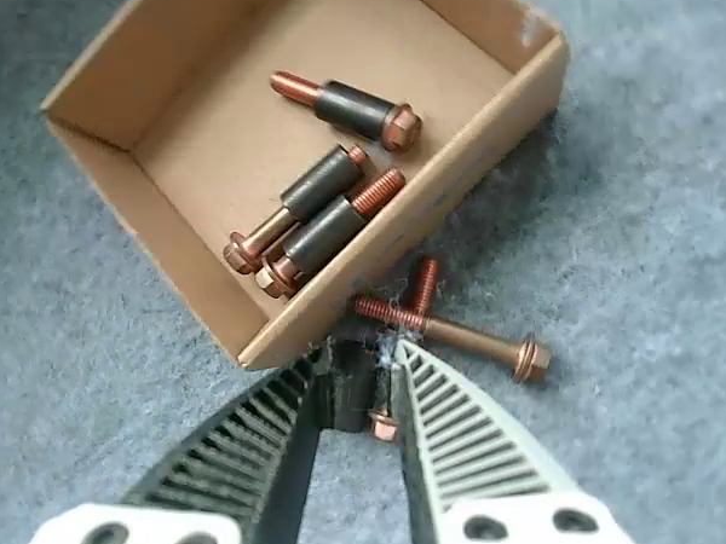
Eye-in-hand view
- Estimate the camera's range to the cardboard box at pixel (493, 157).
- roughly 8.2 inches
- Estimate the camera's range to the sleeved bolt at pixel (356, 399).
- roughly 8.3 inches
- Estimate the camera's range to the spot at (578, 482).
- roughly 7.8 inches
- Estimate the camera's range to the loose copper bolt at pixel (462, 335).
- roughly 8.2 inches
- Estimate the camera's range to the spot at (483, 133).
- roughly 6.9 inches
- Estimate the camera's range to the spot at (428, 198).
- roughly 7.4 inches
